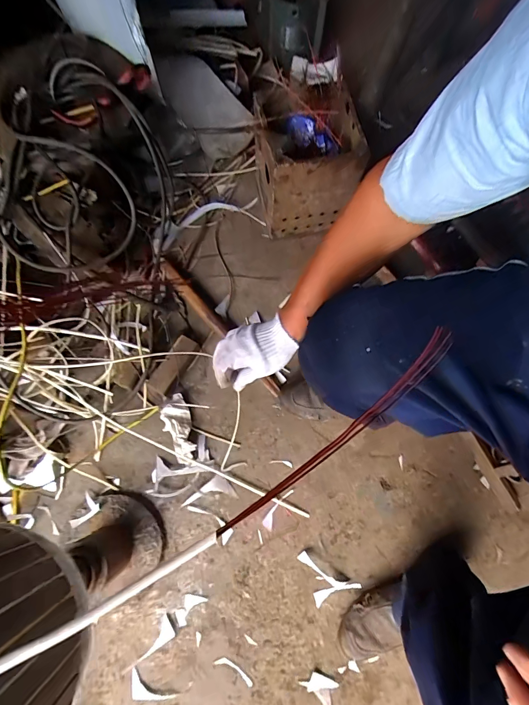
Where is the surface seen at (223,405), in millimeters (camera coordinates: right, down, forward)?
(-89, 115, 789)

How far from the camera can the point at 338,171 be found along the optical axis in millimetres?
680

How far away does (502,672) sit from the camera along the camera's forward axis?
0.266 meters

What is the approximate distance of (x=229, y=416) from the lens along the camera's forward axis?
0.786 m

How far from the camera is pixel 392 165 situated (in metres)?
0.379

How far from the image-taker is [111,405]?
0.777 m

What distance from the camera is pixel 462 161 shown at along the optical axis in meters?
0.288

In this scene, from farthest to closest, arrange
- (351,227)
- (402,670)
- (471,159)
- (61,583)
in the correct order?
(402,670) > (351,227) > (61,583) > (471,159)

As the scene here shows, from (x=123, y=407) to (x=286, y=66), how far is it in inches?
34.58

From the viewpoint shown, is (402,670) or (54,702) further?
(402,670)

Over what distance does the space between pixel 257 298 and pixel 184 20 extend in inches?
24.54

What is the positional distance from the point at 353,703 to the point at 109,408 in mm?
725

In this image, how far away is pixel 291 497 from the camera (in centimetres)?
74.5

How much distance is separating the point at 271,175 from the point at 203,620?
85.6 centimetres

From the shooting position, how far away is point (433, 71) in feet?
2.924

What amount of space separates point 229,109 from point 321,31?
25.9cm

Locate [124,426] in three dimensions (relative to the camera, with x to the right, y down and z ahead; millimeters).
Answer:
(-301, 158, 785)

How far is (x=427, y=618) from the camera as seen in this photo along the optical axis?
51.7 centimetres

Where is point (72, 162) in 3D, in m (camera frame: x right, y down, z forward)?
(-0.358, -0.353, 0.678)

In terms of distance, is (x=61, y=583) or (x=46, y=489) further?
(x=46, y=489)

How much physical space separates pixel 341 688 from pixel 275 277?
824 mm

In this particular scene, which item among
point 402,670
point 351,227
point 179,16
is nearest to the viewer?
point 351,227
